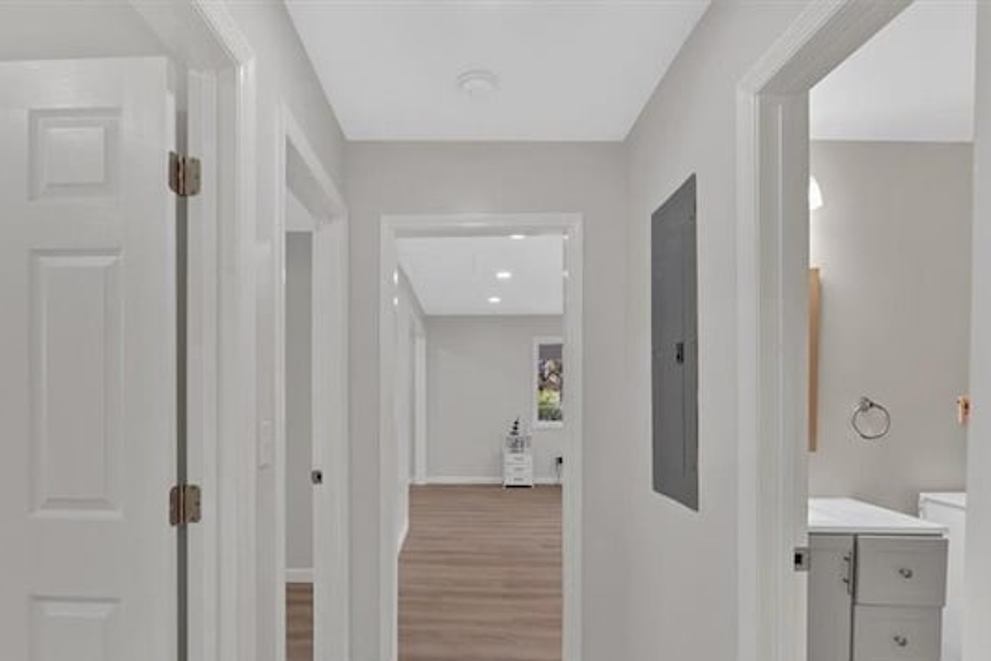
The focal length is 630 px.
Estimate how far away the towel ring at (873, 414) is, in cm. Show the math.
Edges: (868, 396), (868, 440)
True span: about 19.5 cm
Apparent span = 440 - 396 = 44 px
Depth = focal length * true span / apparent span = 630 * 19.5 / 44 = 279.2 cm
